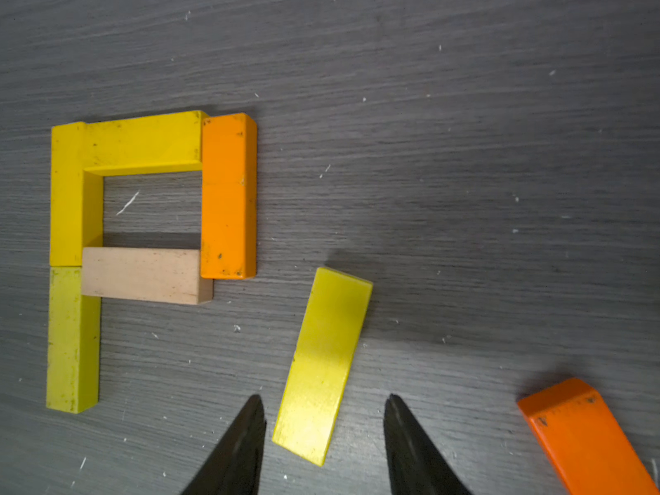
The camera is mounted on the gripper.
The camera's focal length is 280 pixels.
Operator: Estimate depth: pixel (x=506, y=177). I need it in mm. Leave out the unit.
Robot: 134
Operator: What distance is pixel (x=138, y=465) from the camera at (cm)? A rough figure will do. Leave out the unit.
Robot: 18
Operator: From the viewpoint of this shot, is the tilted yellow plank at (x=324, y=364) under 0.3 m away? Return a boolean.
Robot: true
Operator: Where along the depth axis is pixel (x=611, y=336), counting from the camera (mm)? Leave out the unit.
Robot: 121
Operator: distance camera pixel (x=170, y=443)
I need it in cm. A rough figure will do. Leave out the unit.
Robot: 18
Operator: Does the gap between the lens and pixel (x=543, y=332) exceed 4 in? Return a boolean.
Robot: true
